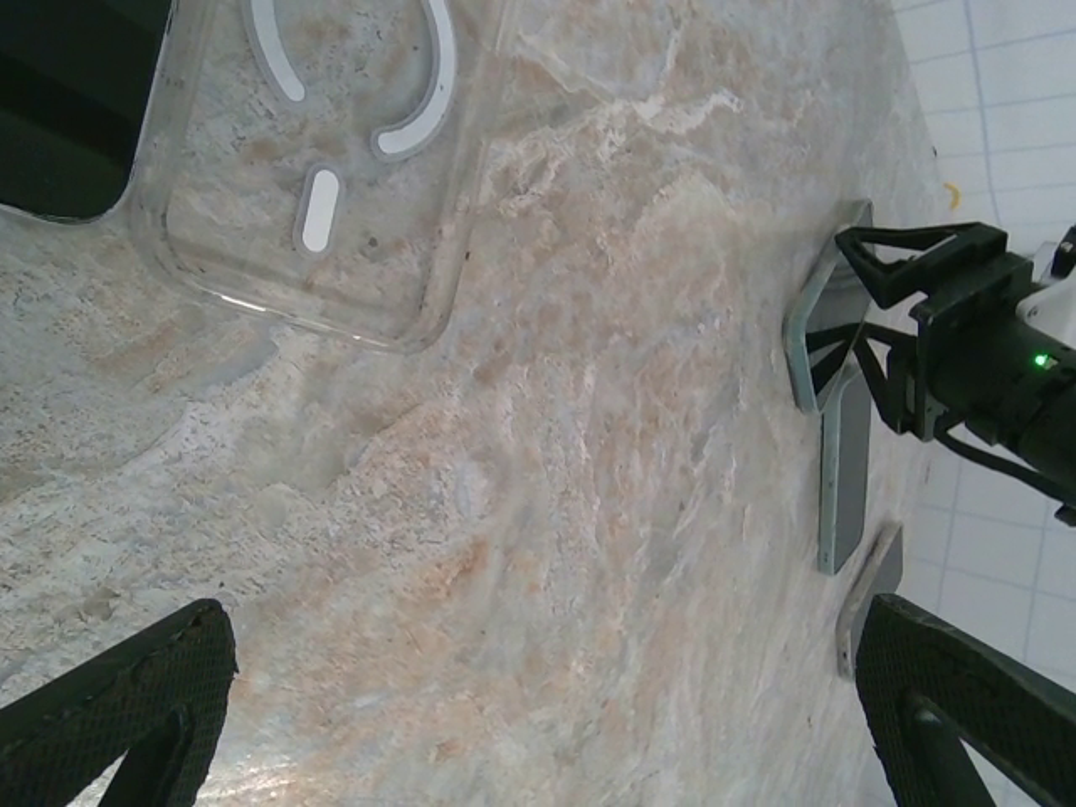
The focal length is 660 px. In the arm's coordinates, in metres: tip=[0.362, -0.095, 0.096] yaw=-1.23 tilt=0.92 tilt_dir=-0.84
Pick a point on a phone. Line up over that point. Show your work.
Phone: pixel (79, 59)
Spot straight below the gripper: (249, 510)
Error right in the picture ≈ -0.026 m
Error up in the picture ≈ 0.089 m
Picture right, in the arm's axes = (cos(yaw), sin(yaw)) = (cos(-1.23), sin(-1.23)) = (0.334, -0.942)
Picture up, in the arm's axes = (-sin(yaw), cos(yaw)) = (0.942, 0.334)
Move = error right · picture right + error up · picture up = -0.026 · (0.334, -0.942) + 0.089 · (0.942, 0.334) = (0.075, 0.054) m
Goal = tip + move = (0.362, -0.095) + (0.075, 0.054) = (0.437, -0.041) m
Length of the move = √(0.075² + 0.054²) = 0.092 m
Lined up before the move (within 0.02 m)? 0.092 ≥ 0.02, so no
